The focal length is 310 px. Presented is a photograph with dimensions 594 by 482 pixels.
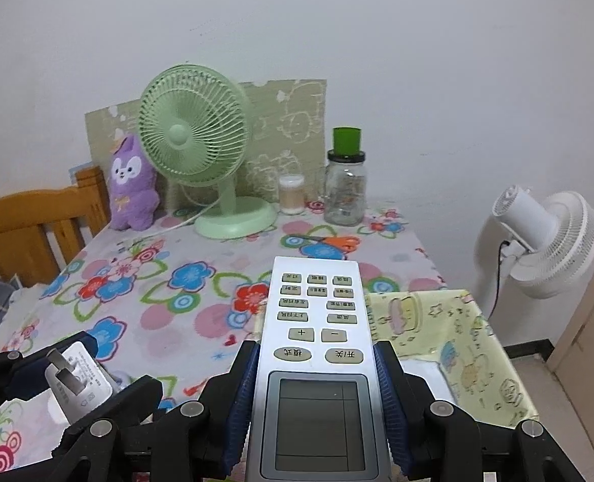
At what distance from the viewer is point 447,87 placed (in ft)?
1.947

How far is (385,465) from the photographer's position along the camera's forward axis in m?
0.071

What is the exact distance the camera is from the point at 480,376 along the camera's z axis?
0.207 meters

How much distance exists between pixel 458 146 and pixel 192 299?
26.18 inches

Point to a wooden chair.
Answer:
[25,228]

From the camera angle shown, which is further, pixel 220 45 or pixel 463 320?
pixel 220 45

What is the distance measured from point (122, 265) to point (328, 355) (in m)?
0.530

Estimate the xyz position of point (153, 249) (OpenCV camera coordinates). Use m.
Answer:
(-0.279, 0.012, 0.561)

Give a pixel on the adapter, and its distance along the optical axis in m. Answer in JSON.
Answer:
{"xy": [76, 379], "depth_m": 0.097}

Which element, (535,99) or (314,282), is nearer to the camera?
(314,282)

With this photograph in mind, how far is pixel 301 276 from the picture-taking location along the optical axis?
0.145 m

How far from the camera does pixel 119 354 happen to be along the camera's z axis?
330mm

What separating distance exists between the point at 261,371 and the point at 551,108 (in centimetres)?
93.6

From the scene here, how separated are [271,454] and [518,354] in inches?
56.47

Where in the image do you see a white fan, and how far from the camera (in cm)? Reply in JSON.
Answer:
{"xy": [547, 243], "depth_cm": 53.9}

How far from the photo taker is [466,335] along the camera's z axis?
0.797ft

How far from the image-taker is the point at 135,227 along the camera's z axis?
640 mm

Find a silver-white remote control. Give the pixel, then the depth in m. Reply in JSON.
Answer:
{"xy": [317, 364], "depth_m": 0.104}

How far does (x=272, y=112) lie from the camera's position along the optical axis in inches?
25.20

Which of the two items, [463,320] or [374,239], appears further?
[374,239]

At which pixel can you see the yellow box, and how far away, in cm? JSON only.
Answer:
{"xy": [466, 354], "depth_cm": 23.6}

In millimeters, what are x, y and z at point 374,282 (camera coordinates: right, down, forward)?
(113, 59, 443)
